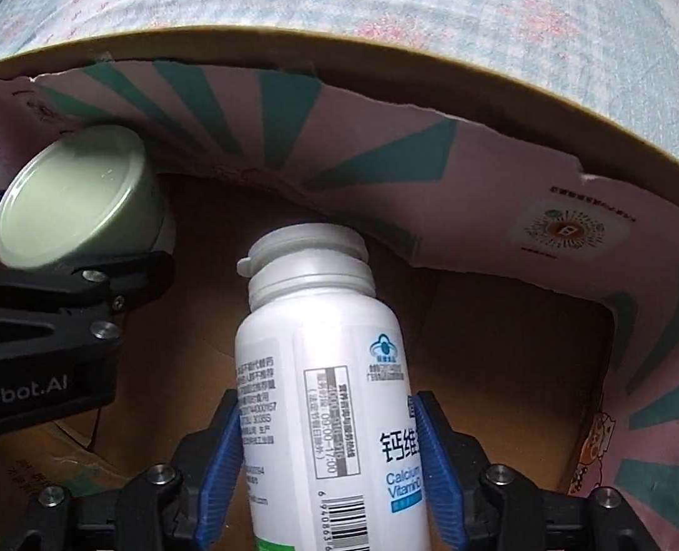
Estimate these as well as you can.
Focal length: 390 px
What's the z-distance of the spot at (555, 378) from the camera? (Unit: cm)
13.5 cm.
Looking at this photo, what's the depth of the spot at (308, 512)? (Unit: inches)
3.2 in.
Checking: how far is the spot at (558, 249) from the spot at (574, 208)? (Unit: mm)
25 mm.
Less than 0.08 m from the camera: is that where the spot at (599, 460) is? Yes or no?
No.
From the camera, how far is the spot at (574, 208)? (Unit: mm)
81 mm.
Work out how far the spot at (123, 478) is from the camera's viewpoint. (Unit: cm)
13.8 cm.
